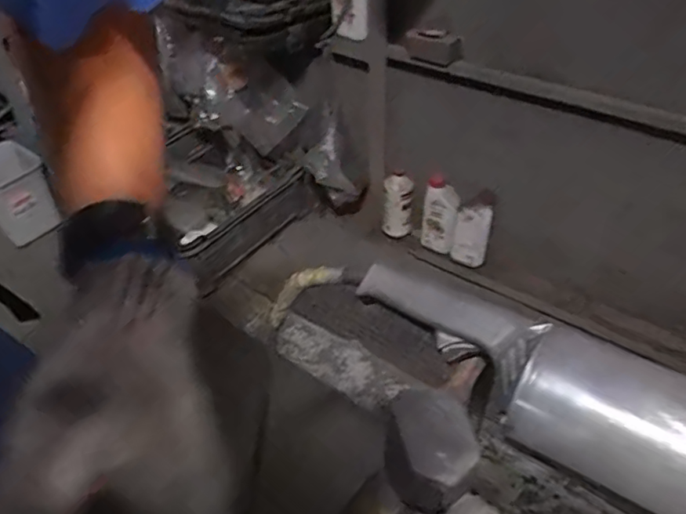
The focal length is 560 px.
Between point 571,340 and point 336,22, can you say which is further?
point 336,22

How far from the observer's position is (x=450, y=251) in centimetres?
156.9

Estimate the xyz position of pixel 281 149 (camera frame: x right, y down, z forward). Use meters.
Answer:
(-0.193, -0.336, 1.745)

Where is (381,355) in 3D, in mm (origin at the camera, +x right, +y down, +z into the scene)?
(99, 253, 1436)

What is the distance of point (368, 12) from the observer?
4.355 feet

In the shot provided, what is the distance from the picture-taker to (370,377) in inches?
56.00

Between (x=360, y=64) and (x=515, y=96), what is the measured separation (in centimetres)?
40.6

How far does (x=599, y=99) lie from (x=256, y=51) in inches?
33.93

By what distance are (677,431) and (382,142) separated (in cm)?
119.1

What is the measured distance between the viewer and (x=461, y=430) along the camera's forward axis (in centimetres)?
39.0

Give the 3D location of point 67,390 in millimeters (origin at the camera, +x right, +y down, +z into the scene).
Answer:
(-106, 51, 216)

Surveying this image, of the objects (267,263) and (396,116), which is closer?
(396,116)

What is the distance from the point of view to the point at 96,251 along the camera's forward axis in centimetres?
28.2

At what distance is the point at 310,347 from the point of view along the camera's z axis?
4.882 ft

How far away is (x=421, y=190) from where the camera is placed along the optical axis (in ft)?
5.018

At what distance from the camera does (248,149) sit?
72.03 inches

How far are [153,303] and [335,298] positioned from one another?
127.4 centimetres

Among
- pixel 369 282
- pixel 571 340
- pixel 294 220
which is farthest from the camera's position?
pixel 294 220

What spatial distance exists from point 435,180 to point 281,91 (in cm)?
48.1

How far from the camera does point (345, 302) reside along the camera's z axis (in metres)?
1.513

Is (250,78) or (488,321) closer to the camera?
(488,321)

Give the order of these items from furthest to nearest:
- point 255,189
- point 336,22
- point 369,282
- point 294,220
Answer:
point 294,220 → point 255,189 → point 336,22 → point 369,282

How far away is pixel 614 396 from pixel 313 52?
124.8cm
